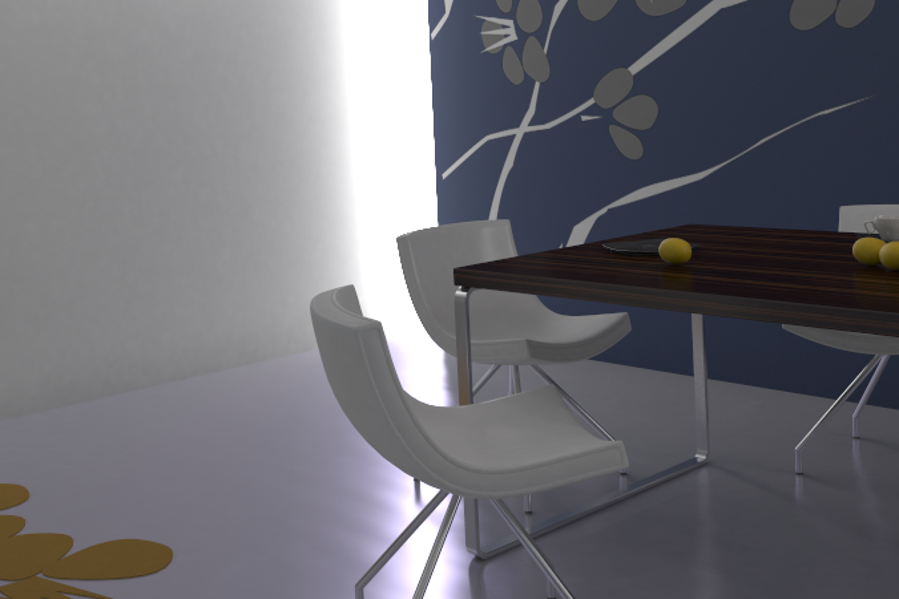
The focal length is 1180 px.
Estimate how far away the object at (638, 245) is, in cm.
328.6
